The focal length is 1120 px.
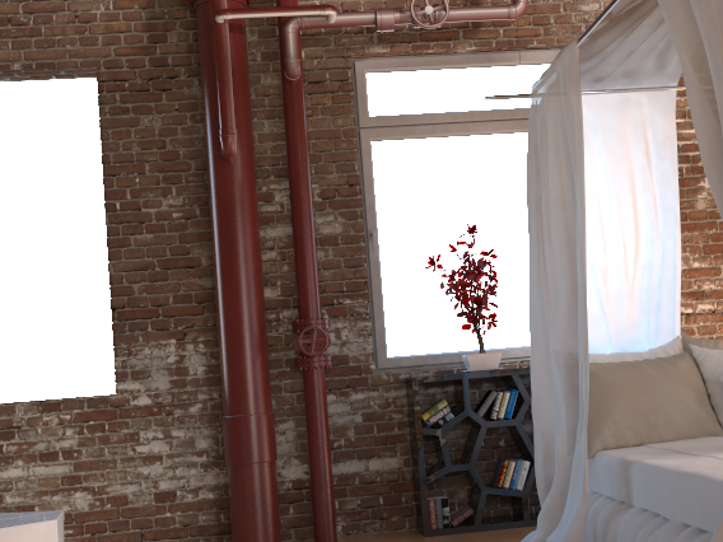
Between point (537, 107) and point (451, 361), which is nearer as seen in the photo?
point (537, 107)

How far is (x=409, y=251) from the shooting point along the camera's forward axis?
6407 mm

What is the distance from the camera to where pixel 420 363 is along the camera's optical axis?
20.8ft

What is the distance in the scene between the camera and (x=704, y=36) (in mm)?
3154

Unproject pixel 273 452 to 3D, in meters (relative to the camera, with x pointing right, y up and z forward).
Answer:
(-0.46, -0.95, 5.90)

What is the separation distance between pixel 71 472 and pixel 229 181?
1.78 m

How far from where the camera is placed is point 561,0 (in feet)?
21.4

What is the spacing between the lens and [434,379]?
595 cm

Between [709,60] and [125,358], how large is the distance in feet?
12.8

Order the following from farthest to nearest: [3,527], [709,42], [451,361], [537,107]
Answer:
[451,361] → [537,107] → [3,527] → [709,42]

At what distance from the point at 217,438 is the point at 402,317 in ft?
4.04

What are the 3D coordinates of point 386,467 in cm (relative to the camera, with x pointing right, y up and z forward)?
(14, -109, 618)

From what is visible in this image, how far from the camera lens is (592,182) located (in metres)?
5.13

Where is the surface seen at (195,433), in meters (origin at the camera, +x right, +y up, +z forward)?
(-0.90, -0.88, 6.13)

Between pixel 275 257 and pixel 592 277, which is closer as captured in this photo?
pixel 592 277

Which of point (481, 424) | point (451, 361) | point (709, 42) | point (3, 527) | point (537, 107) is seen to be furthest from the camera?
point (451, 361)

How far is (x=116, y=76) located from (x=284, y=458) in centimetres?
230

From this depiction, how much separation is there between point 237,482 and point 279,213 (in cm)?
150

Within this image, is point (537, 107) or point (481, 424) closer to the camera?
point (537, 107)

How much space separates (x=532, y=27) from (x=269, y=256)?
2.01m

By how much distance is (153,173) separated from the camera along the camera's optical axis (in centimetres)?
625

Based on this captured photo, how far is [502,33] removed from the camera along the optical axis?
6.48 meters

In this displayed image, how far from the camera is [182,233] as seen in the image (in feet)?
20.4
